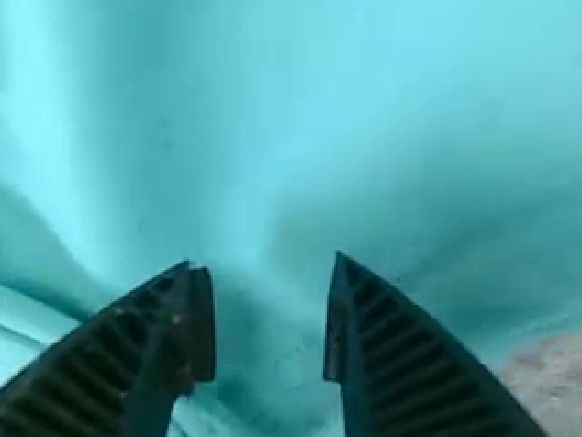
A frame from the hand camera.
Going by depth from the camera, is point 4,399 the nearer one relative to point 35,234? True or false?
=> true
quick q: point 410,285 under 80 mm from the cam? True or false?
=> false
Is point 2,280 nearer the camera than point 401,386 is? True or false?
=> false
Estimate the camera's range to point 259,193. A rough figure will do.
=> about 152 mm
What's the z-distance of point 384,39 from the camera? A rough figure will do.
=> about 139 mm
